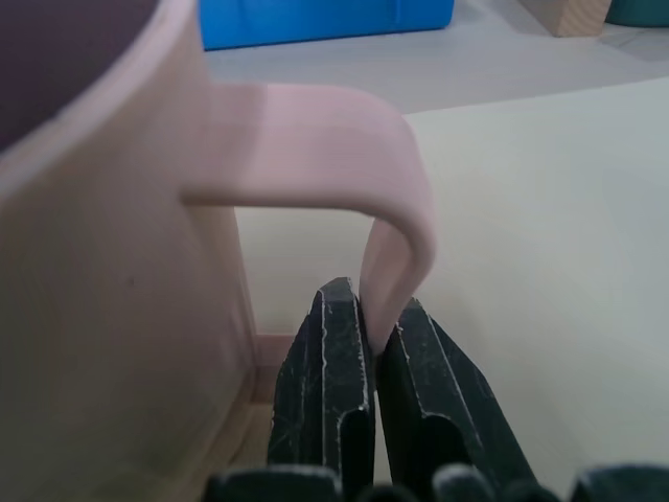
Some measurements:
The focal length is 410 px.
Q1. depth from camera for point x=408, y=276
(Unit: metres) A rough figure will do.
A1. 0.06

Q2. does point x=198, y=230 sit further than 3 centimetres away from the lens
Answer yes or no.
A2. Yes

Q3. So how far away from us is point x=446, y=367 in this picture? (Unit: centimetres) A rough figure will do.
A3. 6

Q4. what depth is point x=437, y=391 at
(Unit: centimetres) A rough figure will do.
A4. 6

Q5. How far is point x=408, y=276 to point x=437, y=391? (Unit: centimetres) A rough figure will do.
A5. 2

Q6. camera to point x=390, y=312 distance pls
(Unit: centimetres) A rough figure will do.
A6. 7

